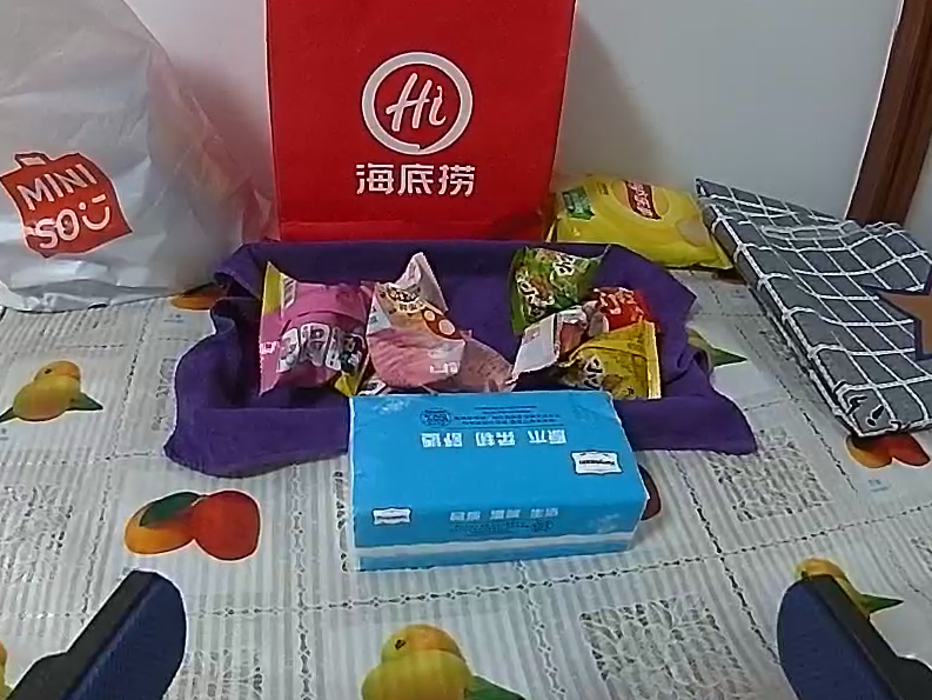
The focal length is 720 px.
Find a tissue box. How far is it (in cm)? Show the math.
Pixel: (502, 473)
Edges: (352, 483), (638, 471)
Apparent span = sqrt((638 - 352)^2 + (483 - 471)^2) = 286 px
True span ≈ 15.0 cm
Depth = focal length * true span / apparent span = 720 * 15.0 / 286 = 37.8 cm
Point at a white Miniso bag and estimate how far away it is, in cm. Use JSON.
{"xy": [71, 165], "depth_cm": 44.9}
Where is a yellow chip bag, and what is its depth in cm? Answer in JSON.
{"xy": [658, 224], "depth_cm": 65.3}
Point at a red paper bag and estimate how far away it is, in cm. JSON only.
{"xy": [417, 65], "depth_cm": 50.0}
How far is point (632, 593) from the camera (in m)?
0.39
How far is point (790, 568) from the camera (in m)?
0.40
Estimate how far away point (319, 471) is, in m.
0.43
